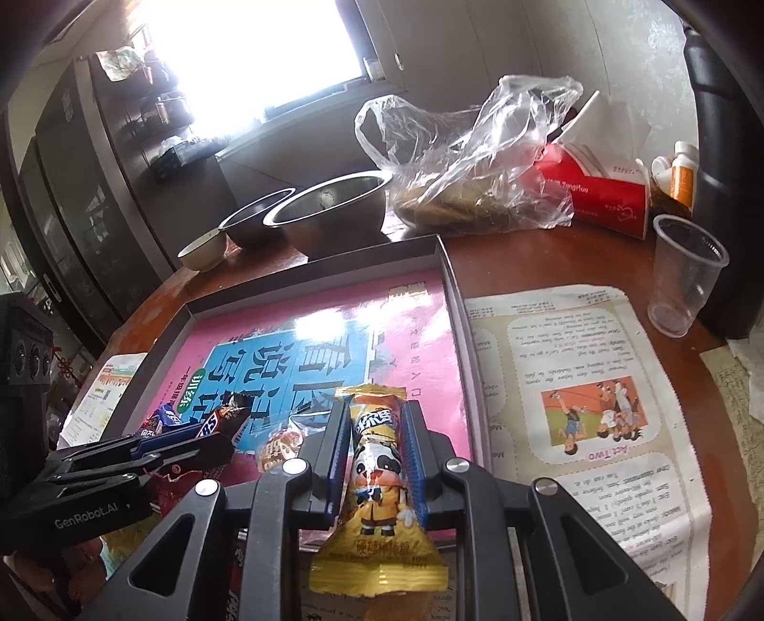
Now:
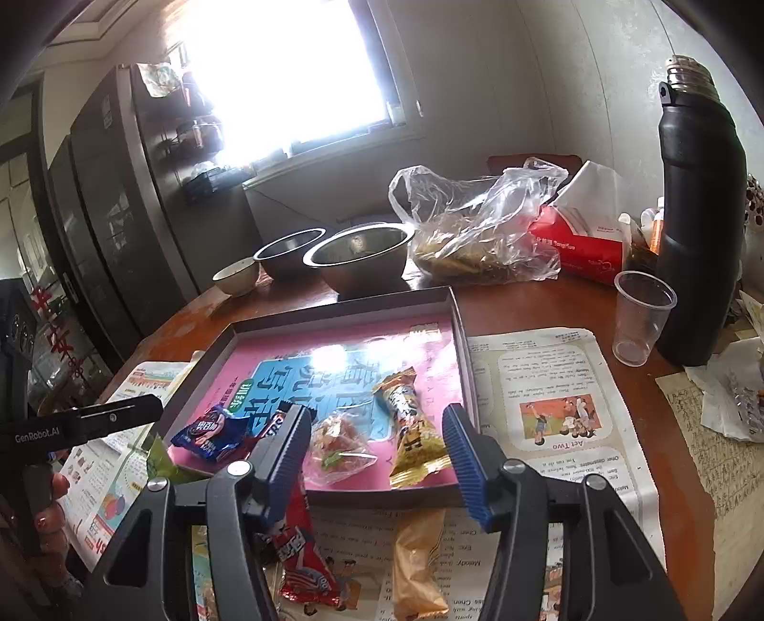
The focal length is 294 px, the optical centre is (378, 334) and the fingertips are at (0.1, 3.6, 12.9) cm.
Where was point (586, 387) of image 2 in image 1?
[625, 366]
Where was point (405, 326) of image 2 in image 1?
[383, 289]
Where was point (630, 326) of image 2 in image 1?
[672, 286]
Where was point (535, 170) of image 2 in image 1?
[540, 79]
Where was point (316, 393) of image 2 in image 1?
[270, 385]
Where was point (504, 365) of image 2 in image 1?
[515, 336]
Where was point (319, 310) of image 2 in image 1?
[279, 277]
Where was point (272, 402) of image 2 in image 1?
[221, 399]
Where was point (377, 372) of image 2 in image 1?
[345, 352]
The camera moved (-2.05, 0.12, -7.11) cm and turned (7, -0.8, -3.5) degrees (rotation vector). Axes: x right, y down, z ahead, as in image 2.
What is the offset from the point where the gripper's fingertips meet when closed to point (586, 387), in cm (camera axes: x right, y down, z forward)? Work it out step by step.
In image 1: (625, 366)
Lens distortion: too large to triangulate
Estimated depth: about 20.2 cm
Right of the camera: about 17.7 cm
Down from the camera: about 4.5 cm
From the fingertips = (right, down, depth) - fingertips = (17.7, 4.5, 20.2) - (0.1, 3.6, 12.9) = (17.6, 0.9, 7.3) cm
Between the fingers? no
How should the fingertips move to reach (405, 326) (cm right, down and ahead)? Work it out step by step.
In image 1: (383, 289)
Lens distortion: small
Corrected for the turn = (383, 289) rotated by (-7, 0.8, 3.5) degrees = (389, 326)
Parallax in x = 389 - 405 = -16 px
Pixels from centre = 389 - 378 = 11 px
Depth = (focal length * move right - pixels from centre * move ahead) / parallax = (294 * (-2.05) - 11 * (-7.11)) / (-16) = (-602.7 - (-78.21)) / (-16) = -524.49 / (-16) = 32.8 cm
Right of the camera = (x - centre x) * depth / focal length = (405 - 378) * 32.8 / 294 = 3.0 cm
Down from the camera = (y - centre y) * depth / focal length = (326 - 334) * 32.8 / 294 = -0.9 cm
From the fingertips = (right, down, depth) - fingertips = (3.0, -0.9, 32.8) - (0.1, 3.6, 12.9) = (2.9, -4.5, 19.9) cm
Between the fingers? no
